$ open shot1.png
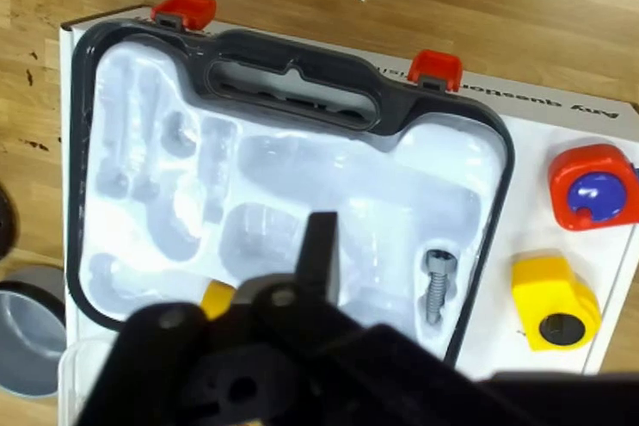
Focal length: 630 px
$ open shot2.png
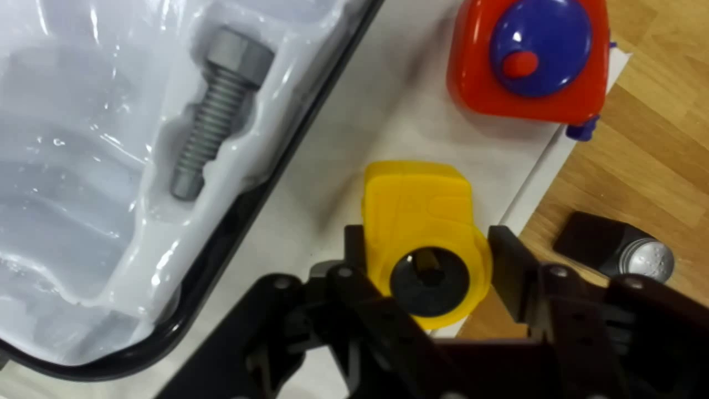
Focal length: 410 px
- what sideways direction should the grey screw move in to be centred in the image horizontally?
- right
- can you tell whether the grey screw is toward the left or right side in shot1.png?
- right
